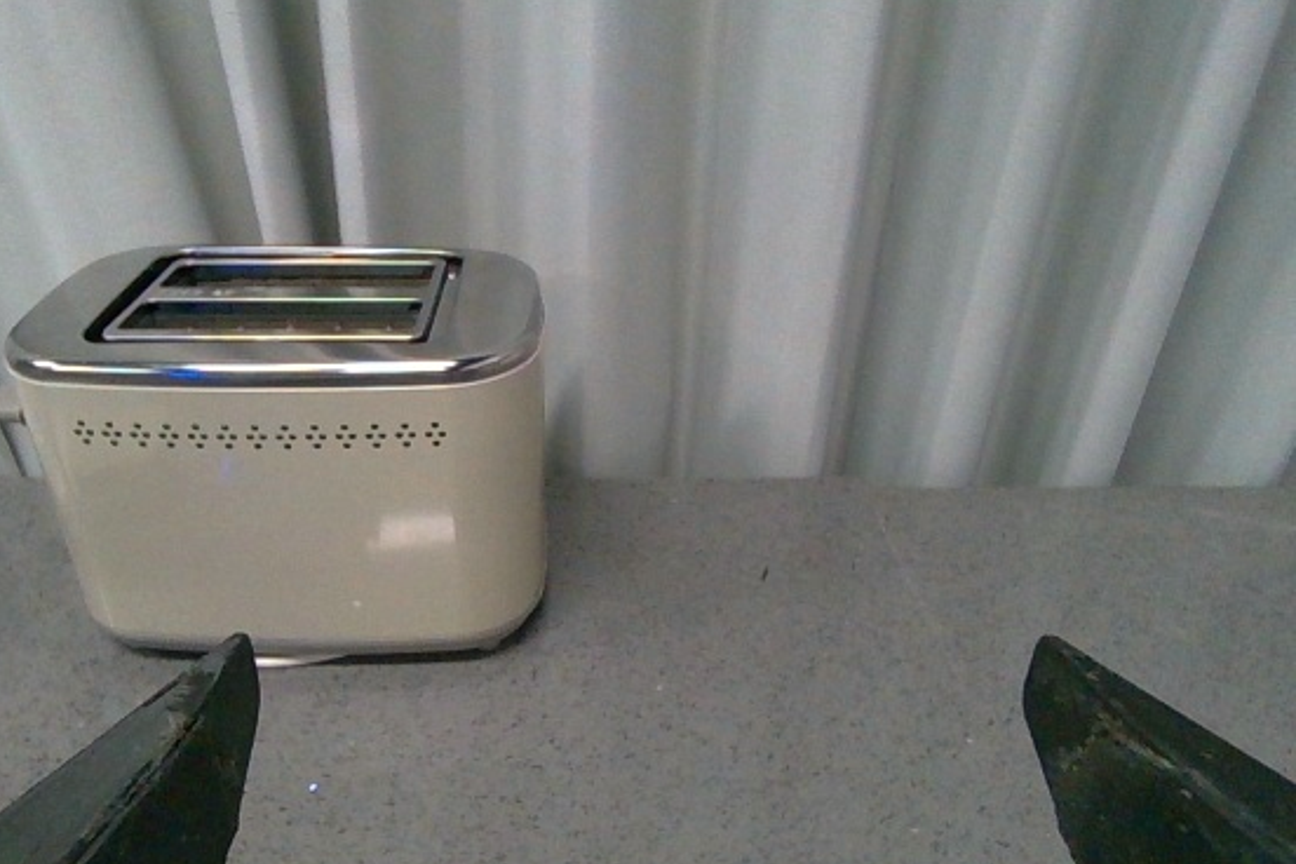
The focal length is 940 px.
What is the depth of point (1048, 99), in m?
0.527
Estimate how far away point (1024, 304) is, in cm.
60.4
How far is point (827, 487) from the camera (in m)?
0.651
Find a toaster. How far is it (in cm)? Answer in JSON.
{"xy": [299, 451], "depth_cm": 41.9}
